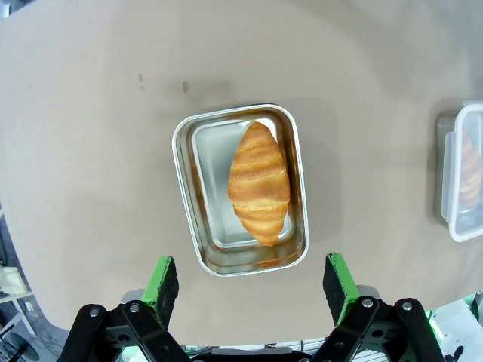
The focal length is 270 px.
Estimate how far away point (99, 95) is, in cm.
30.7
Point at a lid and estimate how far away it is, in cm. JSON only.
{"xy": [462, 209], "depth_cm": 32.8}
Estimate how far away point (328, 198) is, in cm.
34.0
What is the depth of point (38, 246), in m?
0.37
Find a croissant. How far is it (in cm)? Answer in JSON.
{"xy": [259, 188], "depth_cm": 28.9}
